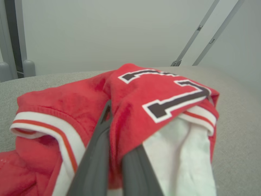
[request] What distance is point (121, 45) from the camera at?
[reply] 0.672 m
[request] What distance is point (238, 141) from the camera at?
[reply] 0.310 m
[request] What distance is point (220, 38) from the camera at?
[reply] 0.889 m
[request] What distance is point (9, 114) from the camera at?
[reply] 0.180 m
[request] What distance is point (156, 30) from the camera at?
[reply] 0.753 m
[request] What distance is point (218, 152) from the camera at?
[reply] 0.263 m
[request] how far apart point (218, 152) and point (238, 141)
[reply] 0.087 m
